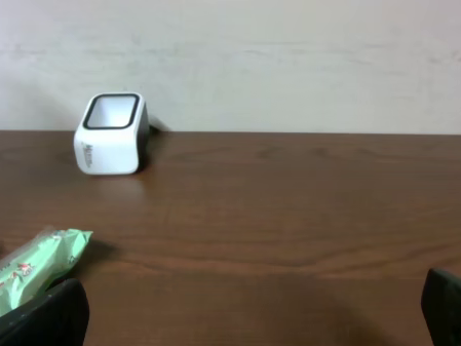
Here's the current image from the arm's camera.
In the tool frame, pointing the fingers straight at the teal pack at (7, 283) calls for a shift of 7.6 inches left and 4.4 inches down.
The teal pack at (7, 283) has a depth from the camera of 10.4 inches.
